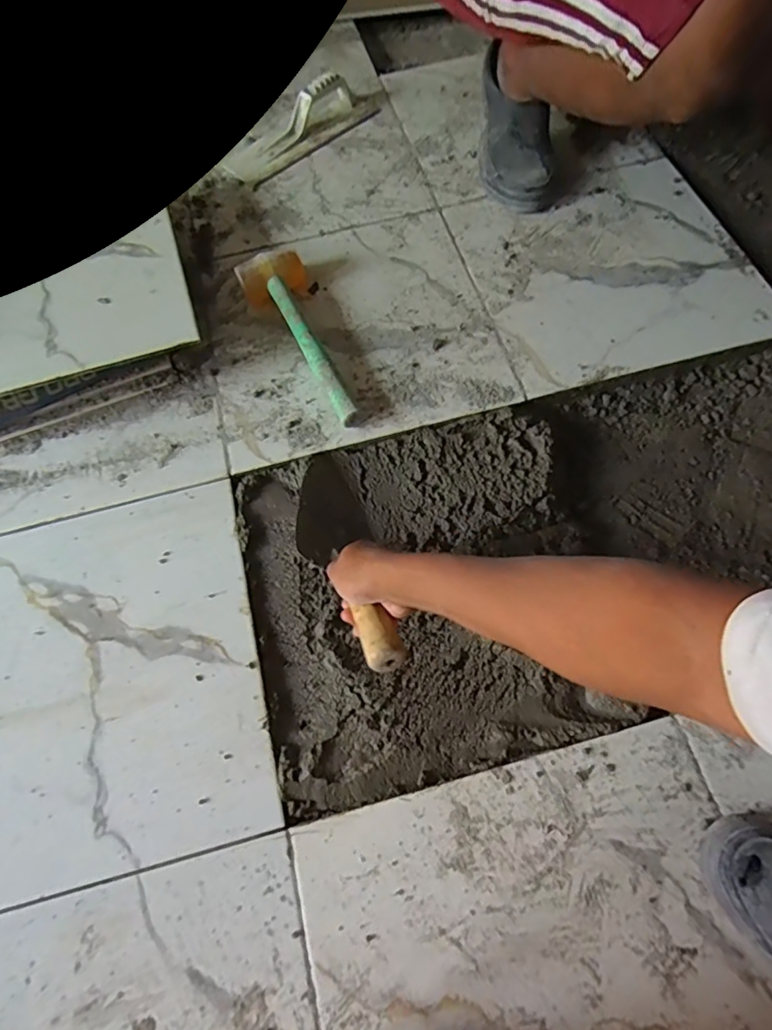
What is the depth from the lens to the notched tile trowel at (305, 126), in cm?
91.6
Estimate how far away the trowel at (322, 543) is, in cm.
56.2
